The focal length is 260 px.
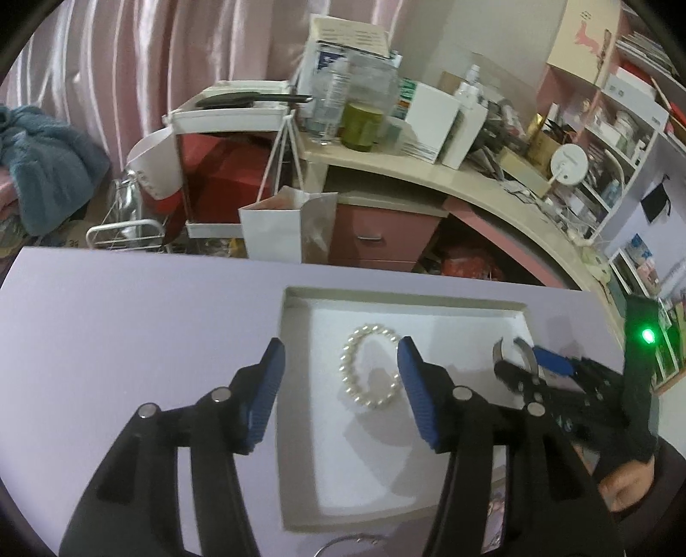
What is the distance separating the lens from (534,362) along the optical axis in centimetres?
21.5

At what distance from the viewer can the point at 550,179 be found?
678mm

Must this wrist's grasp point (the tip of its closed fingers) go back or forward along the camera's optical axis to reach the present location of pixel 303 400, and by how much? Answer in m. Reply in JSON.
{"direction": "forward", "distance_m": 0.052}

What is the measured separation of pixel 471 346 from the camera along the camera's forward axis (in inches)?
9.81

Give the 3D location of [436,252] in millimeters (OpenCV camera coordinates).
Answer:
(370, -108, 985)

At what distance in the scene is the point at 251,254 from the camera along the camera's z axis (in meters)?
0.515

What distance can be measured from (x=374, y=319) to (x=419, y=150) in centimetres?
50.8

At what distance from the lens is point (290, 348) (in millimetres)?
207

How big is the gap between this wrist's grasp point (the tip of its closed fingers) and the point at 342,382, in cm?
8.4

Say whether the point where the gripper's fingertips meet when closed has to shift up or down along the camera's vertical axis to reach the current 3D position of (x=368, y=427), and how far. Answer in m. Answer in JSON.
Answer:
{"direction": "down", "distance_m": 0.079}

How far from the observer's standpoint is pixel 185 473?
123 mm

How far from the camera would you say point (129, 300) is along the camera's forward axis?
0.627 feet

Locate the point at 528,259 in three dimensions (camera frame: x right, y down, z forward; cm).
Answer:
(49.1, -5.5, 56.9)

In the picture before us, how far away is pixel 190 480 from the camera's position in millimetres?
122

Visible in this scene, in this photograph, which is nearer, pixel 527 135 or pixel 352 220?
pixel 352 220

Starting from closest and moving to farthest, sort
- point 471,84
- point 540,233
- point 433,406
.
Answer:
point 433,406 < point 540,233 < point 471,84

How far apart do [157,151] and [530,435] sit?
1.629 feet

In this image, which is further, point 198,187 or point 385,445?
point 198,187

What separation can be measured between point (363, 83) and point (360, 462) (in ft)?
2.003

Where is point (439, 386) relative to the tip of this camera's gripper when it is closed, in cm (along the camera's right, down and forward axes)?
(3.4, 0.2, -4.9)

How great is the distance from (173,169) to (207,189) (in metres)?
0.102

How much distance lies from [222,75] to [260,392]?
845 millimetres

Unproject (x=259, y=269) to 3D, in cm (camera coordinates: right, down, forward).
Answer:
(-8.1, -1.0, 25.2)

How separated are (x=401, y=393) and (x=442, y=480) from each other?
89 millimetres

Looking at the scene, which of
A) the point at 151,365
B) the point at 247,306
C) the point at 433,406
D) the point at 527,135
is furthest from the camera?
the point at 527,135

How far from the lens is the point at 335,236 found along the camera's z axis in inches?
25.30

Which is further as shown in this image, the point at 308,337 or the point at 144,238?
the point at 144,238
